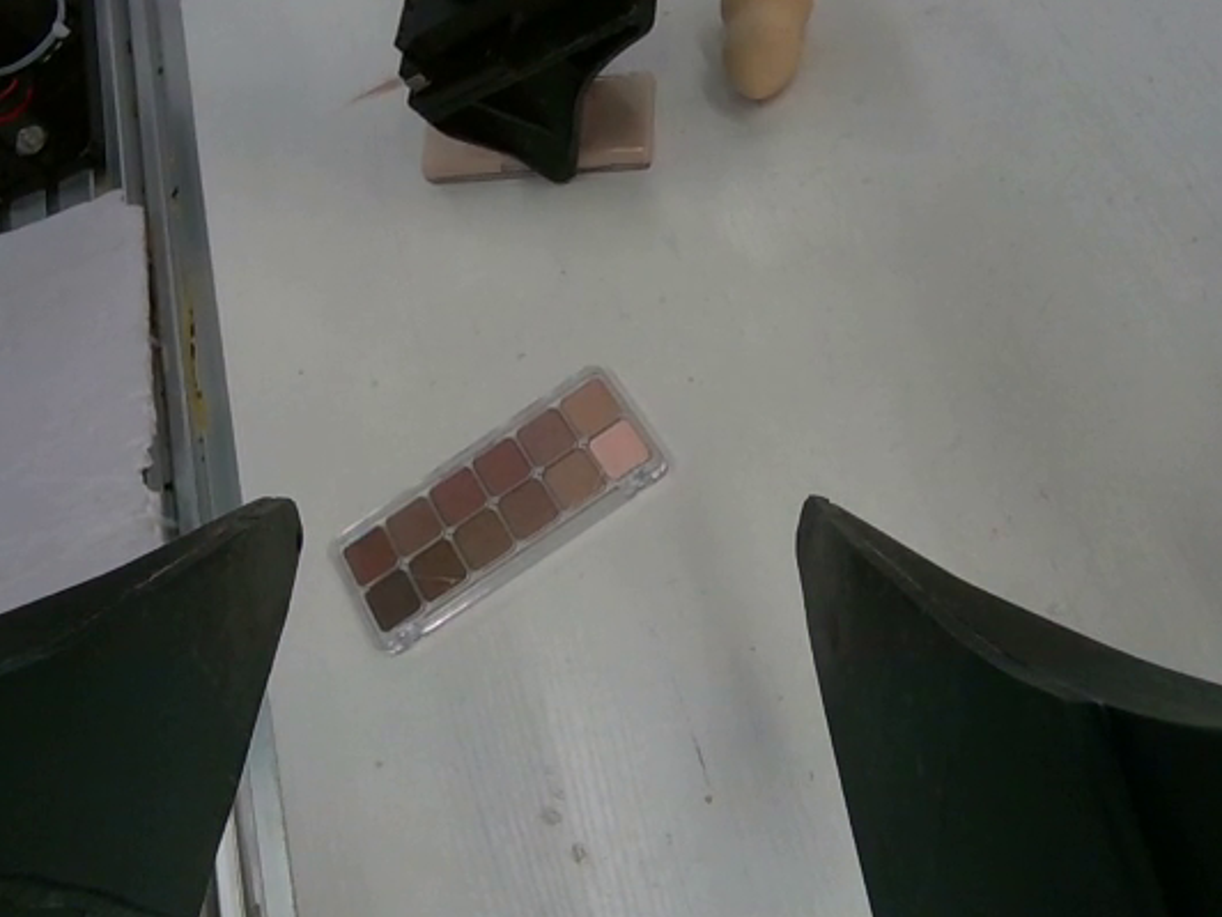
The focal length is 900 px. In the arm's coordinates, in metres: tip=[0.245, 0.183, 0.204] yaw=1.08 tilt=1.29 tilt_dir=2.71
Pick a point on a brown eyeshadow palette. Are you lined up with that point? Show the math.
Brown eyeshadow palette: at (524, 490)
Spot straight below the gripper: (675, 671)
Gap right in the image ≈ -0.056 m
Gap up in the image ≈ 0.070 m
Image right, in the arm's axes = (cos(yaw), sin(yaw)) = (cos(1.08), sin(1.08)) = (0.471, 0.882)
Image up, in the arm's axes = (-sin(yaw), cos(yaw)) = (-0.882, 0.471)
Move = gap right × image right + gap up × image up = -0.056 × (0.471, 0.882) + 0.070 × (-0.882, 0.471) = (-0.088, -0.016) m
Goal = tip + move = (0.245, 0.183) + (-0.088, -0.016) = (0.157, 0.167) m
Length of the move = √((-0.088)² + (-0.016)²) = 0.089 m
Lined up (within 0.02 m)? 0.089 ≥ 0.02, so no
